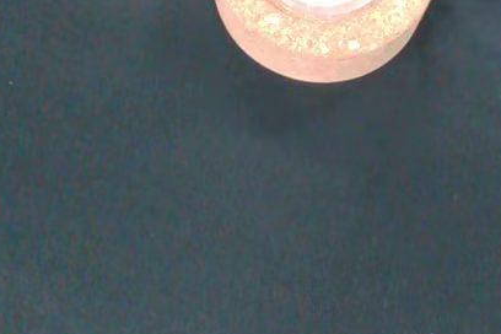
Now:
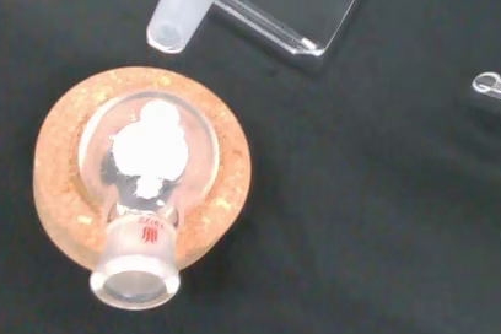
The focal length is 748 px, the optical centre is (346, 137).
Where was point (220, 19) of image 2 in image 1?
out of view
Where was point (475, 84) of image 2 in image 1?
out of view
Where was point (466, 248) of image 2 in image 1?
out of view
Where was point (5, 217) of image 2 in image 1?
[196, 37]
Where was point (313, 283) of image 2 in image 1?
out of view
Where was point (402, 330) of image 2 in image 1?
out of view
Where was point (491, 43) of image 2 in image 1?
out of view
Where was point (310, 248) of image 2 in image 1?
out of view
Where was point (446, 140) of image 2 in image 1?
out of view
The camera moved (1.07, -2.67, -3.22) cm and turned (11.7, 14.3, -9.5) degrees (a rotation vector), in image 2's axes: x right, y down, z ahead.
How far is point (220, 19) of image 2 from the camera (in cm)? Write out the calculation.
In image 1: out of view, so can't triangulate
Depth by eye ≈ 35.2 cm
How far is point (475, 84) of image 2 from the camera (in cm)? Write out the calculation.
In image 1: out of view, so can't triangulate
Depth by eye ≈ 39.6 cm
